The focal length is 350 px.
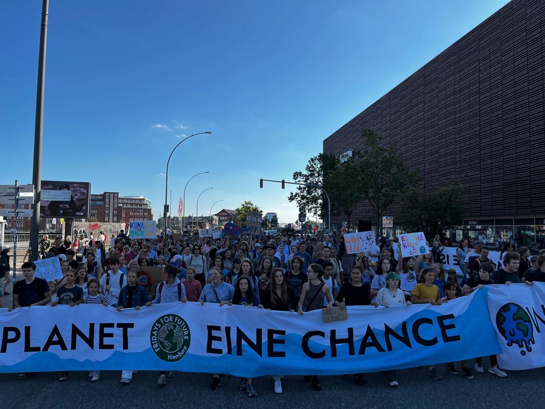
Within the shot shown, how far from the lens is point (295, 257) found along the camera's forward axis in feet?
20.0

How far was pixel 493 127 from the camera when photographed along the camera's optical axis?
3278 cm

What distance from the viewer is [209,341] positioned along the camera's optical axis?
4.75 meters

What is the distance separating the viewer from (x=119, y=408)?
3.97 metres

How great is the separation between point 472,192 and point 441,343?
114 ft

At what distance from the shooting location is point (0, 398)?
4.20 metres

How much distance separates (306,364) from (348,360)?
0.56 metres

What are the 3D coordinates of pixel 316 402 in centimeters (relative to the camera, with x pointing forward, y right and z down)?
(414, 51, 231)

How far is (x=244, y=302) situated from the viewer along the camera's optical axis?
16.6 ft

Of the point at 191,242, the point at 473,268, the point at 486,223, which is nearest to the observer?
the point at 473,268

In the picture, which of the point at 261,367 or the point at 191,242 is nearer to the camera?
the point at 261,367

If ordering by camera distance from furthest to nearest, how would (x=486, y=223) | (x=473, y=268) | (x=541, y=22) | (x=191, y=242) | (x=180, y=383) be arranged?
1. (x=486, y=223)
2. (x=541, y=22)
3. (x=191, y=242)
4. (x=473, y=268)
5. (x=180, y=383)

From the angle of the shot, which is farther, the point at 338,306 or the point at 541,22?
the point at 541,22

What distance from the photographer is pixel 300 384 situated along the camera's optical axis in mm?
4633

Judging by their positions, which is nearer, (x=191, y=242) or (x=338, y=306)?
(x=338, y=306)

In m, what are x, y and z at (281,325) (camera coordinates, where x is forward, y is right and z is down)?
(4.76, 0.11, 1.62)

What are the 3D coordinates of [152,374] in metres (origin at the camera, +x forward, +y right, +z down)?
(4.90, -1.66, 2.35)

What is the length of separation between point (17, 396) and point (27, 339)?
2.68 feet

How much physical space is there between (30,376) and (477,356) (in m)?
6.09

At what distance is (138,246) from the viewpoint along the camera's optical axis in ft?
40.4

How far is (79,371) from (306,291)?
3.40 metres

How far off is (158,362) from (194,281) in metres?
1.45

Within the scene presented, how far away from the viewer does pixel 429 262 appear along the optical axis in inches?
309
